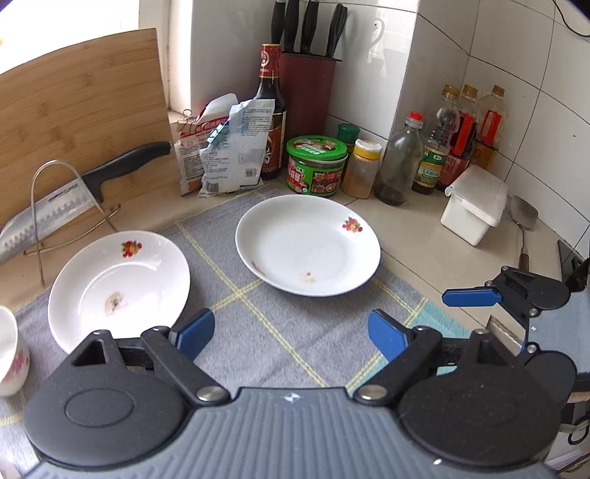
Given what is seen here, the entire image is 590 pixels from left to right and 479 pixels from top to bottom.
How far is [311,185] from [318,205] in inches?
2.43

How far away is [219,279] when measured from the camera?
1.032 feet

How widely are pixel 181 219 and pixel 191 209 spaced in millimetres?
28

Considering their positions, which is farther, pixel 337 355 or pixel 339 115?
pixel 339 115

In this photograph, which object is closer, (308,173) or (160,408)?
(160,408)

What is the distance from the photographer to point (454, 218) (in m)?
0.423

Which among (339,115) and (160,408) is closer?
(160,408)

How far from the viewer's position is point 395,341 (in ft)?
0.354

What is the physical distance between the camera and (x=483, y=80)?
527mm

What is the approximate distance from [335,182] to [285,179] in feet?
0.319

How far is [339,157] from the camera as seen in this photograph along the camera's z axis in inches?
16.39

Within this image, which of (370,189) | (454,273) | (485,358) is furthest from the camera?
(370,189)

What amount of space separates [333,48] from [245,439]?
524 millimetres

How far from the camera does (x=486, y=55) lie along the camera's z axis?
1.567 feet

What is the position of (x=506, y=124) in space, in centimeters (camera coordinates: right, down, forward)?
(61.2, -34.8, 54.3)

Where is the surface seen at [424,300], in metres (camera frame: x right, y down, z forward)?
(0.171, 0.069, 0.321)

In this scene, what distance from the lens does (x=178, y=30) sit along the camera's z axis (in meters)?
0.340

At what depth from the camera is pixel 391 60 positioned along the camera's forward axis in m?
0.360

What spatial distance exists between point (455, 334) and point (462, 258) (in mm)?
161

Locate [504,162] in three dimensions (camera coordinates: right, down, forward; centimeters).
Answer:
(62.2, -24.7, 59.7)

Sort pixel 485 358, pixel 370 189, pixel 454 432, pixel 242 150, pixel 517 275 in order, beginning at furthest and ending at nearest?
pixel 370 189 → pixel 242 150 → pixel 517 275 → pixel 485 358 → pixel 454 432

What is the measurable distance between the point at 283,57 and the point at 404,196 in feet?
1.052

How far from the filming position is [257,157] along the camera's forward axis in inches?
16.54
